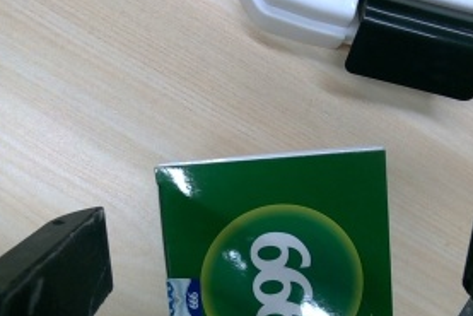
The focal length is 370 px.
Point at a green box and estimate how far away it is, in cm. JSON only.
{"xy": [275, 217], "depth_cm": 12.1}
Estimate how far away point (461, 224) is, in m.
0.20
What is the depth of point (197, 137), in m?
0.19
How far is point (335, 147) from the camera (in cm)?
19.6
